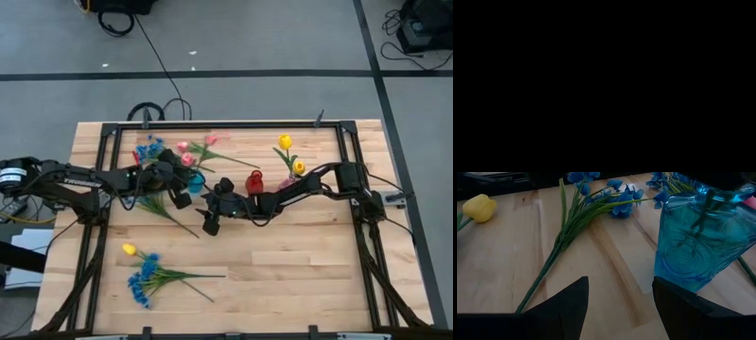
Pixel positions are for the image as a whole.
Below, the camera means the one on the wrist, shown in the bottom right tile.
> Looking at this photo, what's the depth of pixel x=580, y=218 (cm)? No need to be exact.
22 centimeters.
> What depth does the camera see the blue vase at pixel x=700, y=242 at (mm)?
108 millimeters.
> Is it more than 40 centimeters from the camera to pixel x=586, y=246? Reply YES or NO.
NO.
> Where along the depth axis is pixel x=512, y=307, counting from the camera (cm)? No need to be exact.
14 centimeters.
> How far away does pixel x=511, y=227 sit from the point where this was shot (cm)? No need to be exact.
23 centimeters.
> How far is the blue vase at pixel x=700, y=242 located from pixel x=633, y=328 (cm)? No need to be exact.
9 centimeters.
